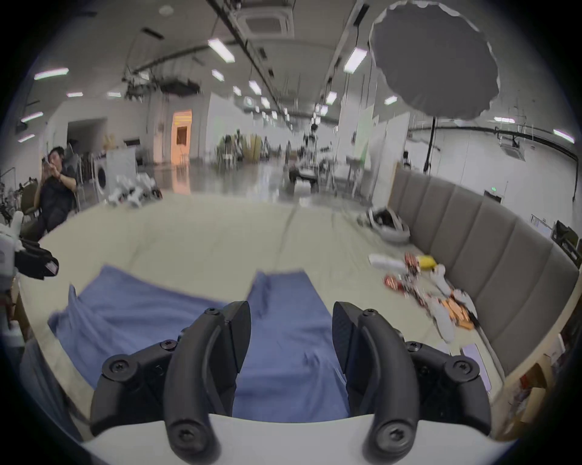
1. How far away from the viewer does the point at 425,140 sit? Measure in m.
about 6.118 metres
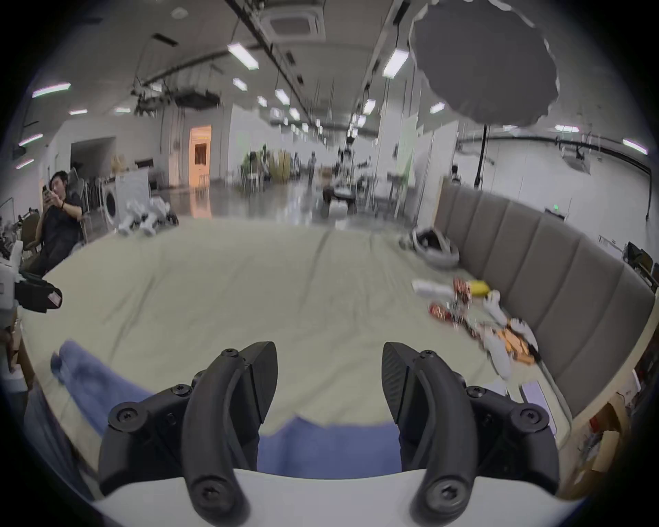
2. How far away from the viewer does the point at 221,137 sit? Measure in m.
about 5.332 metres
